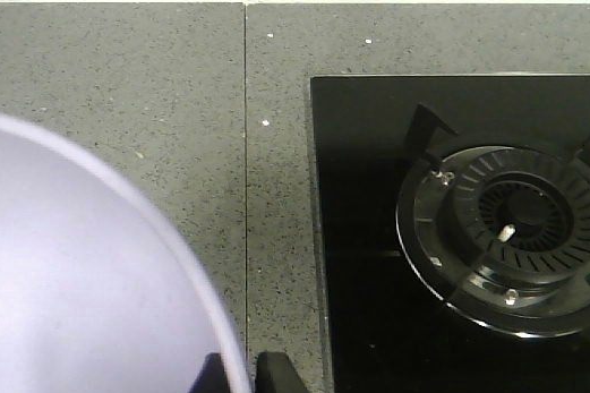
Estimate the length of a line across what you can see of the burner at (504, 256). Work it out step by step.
Actual size ≈ 14.7 cm
Edge pixels: (504, 146), (504, 331)
Size in the image = 331 − 146 = 185 px
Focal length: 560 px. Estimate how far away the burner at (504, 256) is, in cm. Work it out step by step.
Distance = focal length × actual size ÷ size in the image = 560 × 14.7 ÷ 185 = 44.5 cm
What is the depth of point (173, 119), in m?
0.509
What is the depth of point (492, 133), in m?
0.483
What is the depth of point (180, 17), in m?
0.577
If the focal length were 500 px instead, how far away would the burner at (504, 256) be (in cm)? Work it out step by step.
Distance = focal length × actual size ÷ size in the image = 500 × 14.7 ÷ 185 = 39.7 cm
